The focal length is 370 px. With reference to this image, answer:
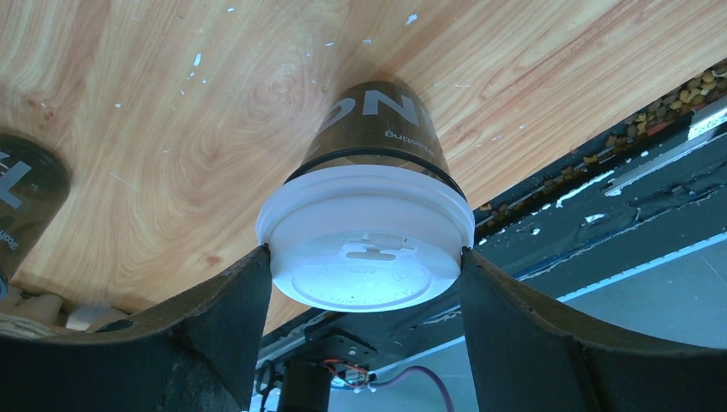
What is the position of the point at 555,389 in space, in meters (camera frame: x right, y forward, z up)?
(0.035, 0.069, -0.034)

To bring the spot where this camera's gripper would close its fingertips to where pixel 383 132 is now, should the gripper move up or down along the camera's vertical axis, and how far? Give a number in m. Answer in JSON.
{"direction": "up", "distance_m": 0.050}

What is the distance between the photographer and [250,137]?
0.830ft

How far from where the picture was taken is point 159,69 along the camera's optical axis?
22.1cm

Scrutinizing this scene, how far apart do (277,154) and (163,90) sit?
80 millimetres

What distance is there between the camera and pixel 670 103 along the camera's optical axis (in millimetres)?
238

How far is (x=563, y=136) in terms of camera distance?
0.24 m

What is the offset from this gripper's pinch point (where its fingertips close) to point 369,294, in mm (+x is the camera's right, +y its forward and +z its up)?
(1, 2, -17)

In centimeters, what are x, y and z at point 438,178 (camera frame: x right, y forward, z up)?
(2.6, 14.4, 1.2)

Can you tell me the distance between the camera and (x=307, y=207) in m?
0.12

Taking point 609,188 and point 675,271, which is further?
point 675,271

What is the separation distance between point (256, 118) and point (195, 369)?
194 millimetres

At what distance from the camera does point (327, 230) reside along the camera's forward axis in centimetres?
12.0

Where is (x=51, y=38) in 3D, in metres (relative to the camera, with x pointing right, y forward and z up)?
(-0.183, 0.211, 0.099)

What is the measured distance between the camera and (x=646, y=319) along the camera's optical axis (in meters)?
0.38

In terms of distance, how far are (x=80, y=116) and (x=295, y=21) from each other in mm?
167

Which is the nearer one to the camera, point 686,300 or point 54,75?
point 54,75

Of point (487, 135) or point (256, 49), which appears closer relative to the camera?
point (256, 49)

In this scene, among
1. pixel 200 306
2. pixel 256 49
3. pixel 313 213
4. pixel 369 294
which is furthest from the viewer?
pixel 256 49

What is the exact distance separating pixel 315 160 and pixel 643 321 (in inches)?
16.14

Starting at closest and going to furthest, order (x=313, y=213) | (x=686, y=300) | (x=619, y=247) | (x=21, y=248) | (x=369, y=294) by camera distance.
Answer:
(x=313, y=213) < (x=369, y=294) < (x=21, y=248) < (x=619, y=247) < (x=686, y=300)

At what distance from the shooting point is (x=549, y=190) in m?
0.29

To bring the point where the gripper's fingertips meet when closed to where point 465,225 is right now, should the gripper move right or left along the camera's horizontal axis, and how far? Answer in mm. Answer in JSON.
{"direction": "right", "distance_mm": 36}

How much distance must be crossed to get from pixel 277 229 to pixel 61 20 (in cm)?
19.2

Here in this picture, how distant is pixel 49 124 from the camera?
253 mm

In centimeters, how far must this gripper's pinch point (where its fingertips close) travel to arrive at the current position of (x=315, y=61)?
12.5

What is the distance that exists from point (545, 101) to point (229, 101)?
19.6cm
